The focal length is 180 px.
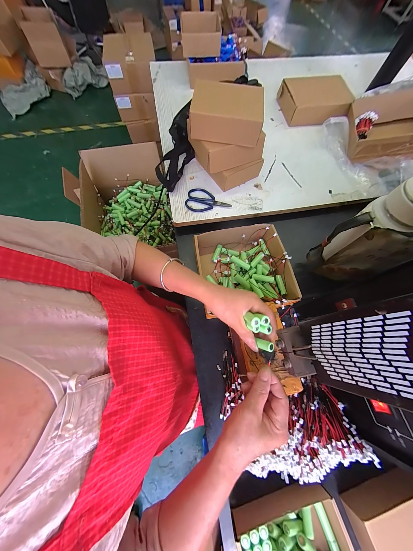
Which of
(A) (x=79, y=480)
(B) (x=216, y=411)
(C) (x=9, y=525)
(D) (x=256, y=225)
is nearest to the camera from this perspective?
(C) (x=9, y=525)

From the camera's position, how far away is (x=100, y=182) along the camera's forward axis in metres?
0.720

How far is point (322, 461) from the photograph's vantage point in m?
0.292

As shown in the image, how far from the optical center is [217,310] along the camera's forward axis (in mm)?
275

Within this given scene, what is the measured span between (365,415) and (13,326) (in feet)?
1.633

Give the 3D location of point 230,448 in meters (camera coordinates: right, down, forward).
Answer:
(0.028, 0.205, 0.209)

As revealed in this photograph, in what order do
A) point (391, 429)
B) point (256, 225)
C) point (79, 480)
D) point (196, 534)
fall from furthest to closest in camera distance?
point (256, 225), point (391, 429), point (196, 534), point (79, 480)

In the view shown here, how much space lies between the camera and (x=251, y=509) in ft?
0.959

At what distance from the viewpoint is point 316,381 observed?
35.6cm

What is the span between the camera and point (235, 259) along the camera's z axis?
1.371 ft

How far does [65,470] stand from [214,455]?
160 millimetres

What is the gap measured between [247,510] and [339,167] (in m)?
0.857

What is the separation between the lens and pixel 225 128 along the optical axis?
0.400m

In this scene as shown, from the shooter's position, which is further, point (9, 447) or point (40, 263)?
point (40, 263)

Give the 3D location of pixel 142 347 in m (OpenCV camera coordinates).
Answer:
(-0.084, 0.095, 0.232)

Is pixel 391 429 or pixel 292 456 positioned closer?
pixel 391 429

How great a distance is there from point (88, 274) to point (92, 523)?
9.01 inches

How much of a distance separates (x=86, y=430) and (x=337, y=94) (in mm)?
1128

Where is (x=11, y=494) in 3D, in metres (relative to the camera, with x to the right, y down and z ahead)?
(-0.124, 0.140, 0.113)

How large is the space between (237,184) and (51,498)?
609mm

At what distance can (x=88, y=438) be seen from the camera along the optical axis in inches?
6.14

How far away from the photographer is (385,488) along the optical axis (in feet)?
0.998

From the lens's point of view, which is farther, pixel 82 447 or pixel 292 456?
pixel 292 456
